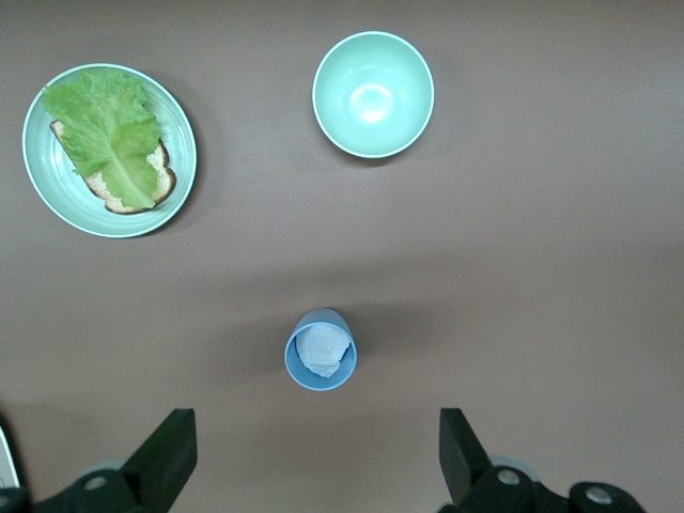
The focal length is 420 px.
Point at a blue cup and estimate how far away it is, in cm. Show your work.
Pixel: (310, 379)
Edges: (294, 379), (347, 326)
Span in the image = √((347 - 294)² + (379 - 326)²) = 75 px
Actual span ≈ 8.6 cm
Depth = focal length · actual span / span in the image = 420 · 8.6 / 75 = 48.2 cm
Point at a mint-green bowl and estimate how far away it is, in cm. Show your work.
Pixel: (374, 88)
Edges: (372, 31), (372, 157)
Span in the image = 157 - 31 = 126 px
Actual span ≈ 13.4 cm
Depth = focal length · actual span / span in the image = 420 · 13.4 / 126 = 44.7 cm
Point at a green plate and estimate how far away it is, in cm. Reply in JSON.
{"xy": [62, 189], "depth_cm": 50.1}
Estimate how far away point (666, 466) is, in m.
0.60
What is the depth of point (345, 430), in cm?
57.9
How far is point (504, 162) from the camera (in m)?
0.52
